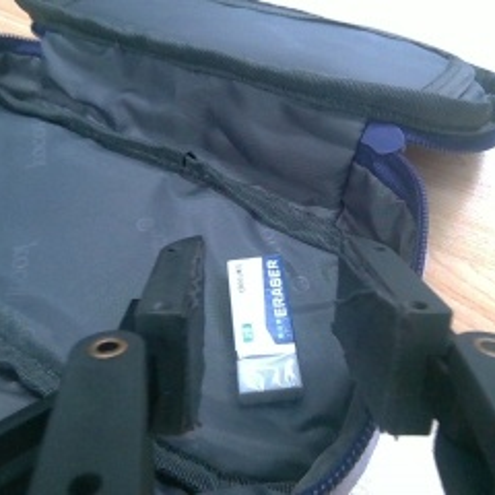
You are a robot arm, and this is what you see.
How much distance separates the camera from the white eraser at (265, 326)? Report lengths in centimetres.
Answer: 13 cm
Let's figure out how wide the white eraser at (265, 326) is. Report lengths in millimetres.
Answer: 17 mm
